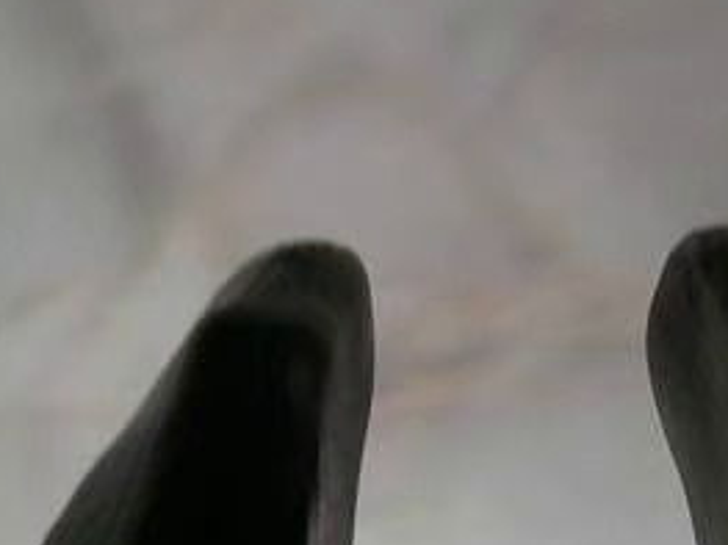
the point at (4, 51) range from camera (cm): 78.3
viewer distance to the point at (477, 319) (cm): 67.2
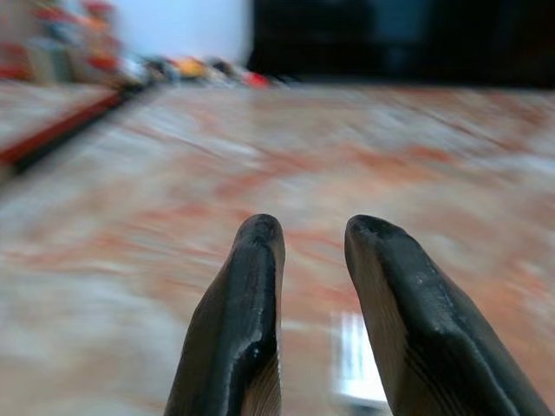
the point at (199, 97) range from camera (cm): 87.0
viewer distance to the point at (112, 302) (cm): 21.5
